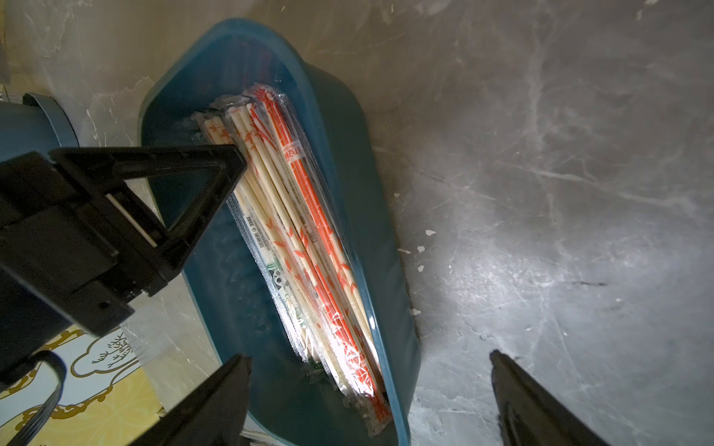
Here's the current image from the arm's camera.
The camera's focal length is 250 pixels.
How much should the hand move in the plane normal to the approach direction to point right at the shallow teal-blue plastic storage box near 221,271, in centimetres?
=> Move 12.2 cm left and 4.4 cm down.
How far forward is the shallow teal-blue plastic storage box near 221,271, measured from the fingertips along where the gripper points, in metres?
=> About 0.114 m.
